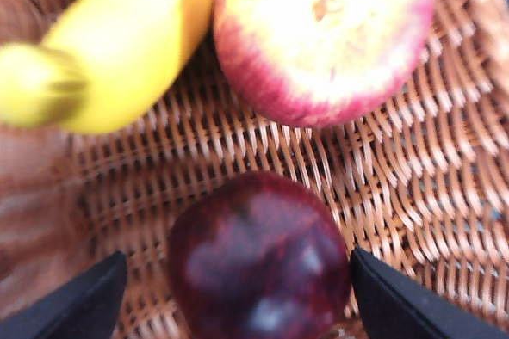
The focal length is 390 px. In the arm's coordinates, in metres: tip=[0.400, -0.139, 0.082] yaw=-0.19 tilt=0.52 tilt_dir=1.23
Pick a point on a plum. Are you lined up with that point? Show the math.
Plum: at (259, 268)
Going straight down, the gripper lands at: (242, 260)
Gap right in the picture ≈ 0.003 m
Gap up in the picture ≈ 0.000 m
Picture right, in the arm's axes = (cos(yaw), sin(yaw)) = (cos(-0.19), sin(-0.19)) = (0.982, -0.189)
Picture up, in the arm's axes = (-sin(yaw), cos(yaw)) = (0.189, 0.982)
Move = gap right × picture right + gap up × picture up = 0.003 × (0.982, -0.189) + 0.000 × (0.189, 0.982) = (0.003, -0.001) m
Target = tip + move = (0.400, -0.139) + (0.003, -0.001) = (0.403, -0.140) m
Length of the move = √(0.003² + (-0.001)²) = 0.003 m
Lined up (within 0.02 m)? 0.003 < 0.02, so yes
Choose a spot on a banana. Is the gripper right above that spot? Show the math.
Banana: at (95, 55)
Going straight down, the gripper lands at: (242, 260)
Gap right in the picture ≈ -0.040 m
Gap up in the picture ≈ 0.053 m
Picture right, in the arm's axes = (cos(yaw), sin(yaw)) = (cos(-0.19), sin(-0.19)) = (0.982, -0.189)
Picture up, in the arm's axes = (-sin(yaw), cos(yaw)) = (0.189, 0.982)
Move = gap right × picture right + gap up × picture up = -0.040 × (0.982, -0.189) + 0.053 × (0.189, 0.982) = (-0.029, 0.060) m
Target = tip + move = (0.400, -0.139) + (-0.029, 0.060) = (0.371, -0.079) m
Length of the move = √((-0.029)² + 0.060²) = 0.067 m
Lined up (within 0.02 m)? 0.067 ≥ 0.02, so no
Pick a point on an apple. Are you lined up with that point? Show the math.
Apple: at (325, 38)
Going straight down, the gripper lands at: (242, 260)
Gap right in the picture ≈ 0.022 m
Gap up in the picture ≈ 0.064 m
Picture right, in the arm's axes = (cos(yaw), sin(yaw)) = (cos(-0.19), sin(-0.19)) = (0.982, -0.189)
Picture up, in the arm's axes = (-sin(yaw), cos(yaw)) = (0.189, 0.982)
Move = gap right × picture right + gap up × picture up = 0.022 × (0.982, -0.189) + 0.064 × (0.189, 0.982) = (0.034, 0.059) m
Target = tip + move = (0.400, -0.139) + (0.034, 0.059) = (0.434, -0.080) m
Length of the move = √(0.034² + 0.059²) = 0.068 m
Lined up (within 0.02 m)? 0.068 ≥ 0.02, so no
